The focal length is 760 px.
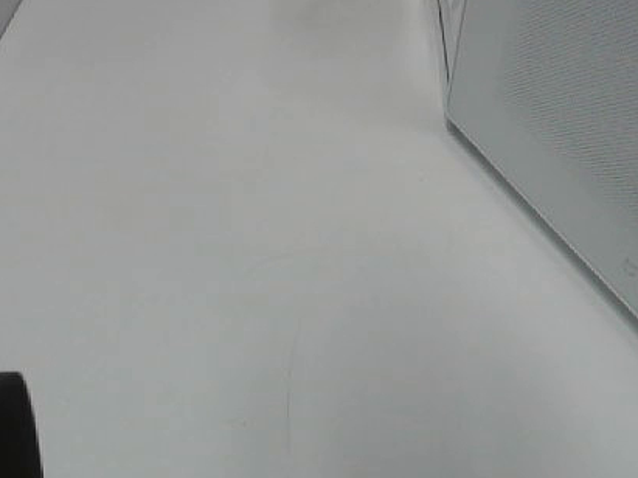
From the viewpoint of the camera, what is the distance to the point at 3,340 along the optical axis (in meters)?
0.426

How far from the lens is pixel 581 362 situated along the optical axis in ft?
1.365

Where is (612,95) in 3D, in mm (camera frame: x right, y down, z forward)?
(147, -72, 378)

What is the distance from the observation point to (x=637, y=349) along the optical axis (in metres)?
0.422

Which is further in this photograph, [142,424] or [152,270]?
[152,270]

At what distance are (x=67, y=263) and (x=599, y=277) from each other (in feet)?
1.029

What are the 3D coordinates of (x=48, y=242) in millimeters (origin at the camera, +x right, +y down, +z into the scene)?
(-164, 2, 472)

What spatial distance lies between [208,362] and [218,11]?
1.112 ft

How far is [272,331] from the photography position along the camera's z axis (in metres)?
0.428

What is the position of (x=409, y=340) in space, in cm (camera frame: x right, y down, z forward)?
(5.0, 5.6, 42.4)

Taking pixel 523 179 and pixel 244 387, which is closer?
pixel 244 387

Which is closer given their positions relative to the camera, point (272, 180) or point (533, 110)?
point (533, 110)

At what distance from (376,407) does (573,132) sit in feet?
0.598

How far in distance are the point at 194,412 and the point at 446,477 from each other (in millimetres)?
129

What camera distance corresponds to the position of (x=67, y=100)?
0.560m

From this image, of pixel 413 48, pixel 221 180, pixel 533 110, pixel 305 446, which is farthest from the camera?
pixel 413 48

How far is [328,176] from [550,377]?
0.633 ft

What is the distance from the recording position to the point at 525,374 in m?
0.411

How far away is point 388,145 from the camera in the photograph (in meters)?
0.529

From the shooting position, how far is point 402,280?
0.452 meters

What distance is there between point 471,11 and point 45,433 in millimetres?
335

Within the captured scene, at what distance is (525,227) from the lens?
1.574 feet

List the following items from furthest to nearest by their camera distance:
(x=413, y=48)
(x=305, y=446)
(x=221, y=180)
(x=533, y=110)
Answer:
(x=413, y=48) > (x=221, y=180) > (x=533, y=110) > (x=305, y=446)
